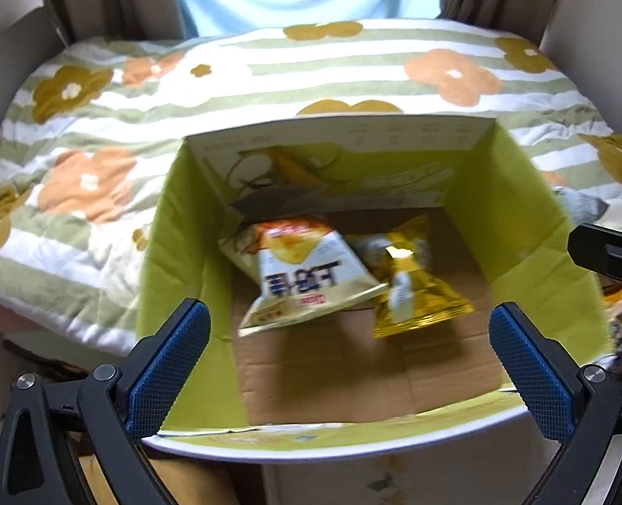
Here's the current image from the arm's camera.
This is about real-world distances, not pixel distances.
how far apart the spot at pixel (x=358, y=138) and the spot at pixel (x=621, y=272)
0.244 metres

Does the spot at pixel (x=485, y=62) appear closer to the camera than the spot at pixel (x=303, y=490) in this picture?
no

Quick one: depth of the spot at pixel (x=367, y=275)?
0.268 metres

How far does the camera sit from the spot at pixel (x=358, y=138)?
0.285 metres

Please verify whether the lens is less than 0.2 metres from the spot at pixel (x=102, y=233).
no

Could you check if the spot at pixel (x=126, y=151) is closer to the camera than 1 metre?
yes

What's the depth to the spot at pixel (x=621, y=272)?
0.084 metres

